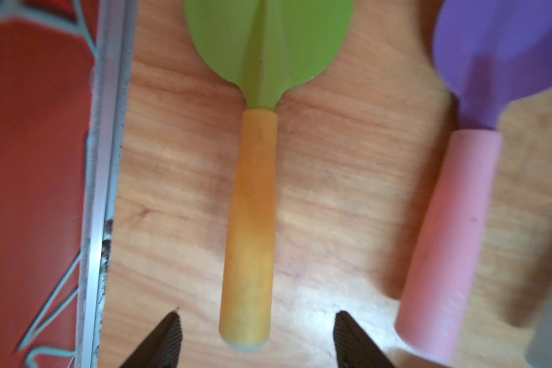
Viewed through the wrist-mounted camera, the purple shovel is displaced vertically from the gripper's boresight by 9.9 cm up.
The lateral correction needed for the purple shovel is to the right.
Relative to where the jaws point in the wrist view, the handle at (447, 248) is 1.9 cm up.
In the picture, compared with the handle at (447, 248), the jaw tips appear lower.
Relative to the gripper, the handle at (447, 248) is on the right.
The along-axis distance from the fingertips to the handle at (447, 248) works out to 2.1 cm.
